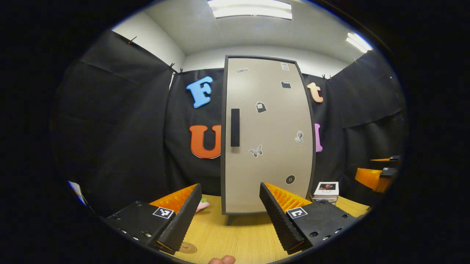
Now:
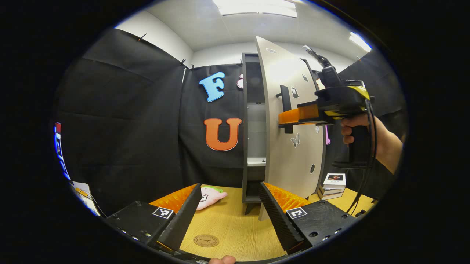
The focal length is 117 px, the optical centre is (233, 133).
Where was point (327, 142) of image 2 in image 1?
[318, 149]
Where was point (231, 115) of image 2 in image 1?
[217, 121]
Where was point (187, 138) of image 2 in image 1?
[172, 144]
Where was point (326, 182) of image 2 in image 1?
[317, 192]
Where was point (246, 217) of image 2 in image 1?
[228, 228]
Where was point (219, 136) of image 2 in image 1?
[204, 144]
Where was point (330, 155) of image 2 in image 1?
[322, 162]
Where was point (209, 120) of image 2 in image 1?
[194, 126]
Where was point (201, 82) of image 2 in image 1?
[188, 87]
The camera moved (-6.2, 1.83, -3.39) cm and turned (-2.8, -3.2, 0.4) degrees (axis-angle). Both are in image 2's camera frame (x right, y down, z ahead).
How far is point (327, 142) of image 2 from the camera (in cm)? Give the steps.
Same point in image 1: (318, 149)
Lens distortion: too large to triangulate
Depth ≈ 82.6 cm
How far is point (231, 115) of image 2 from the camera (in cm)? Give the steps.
Same point in image 1: (217, 121)
Lens distortion: small
With the camera's turn undone = (217, 121) rotated by (2.8, 3.2, -0.4) degrees = (223, 115)
Shift in x = 223 - 231 = -8 px, too small to triangulate
Depth ≈ 94.6 cm
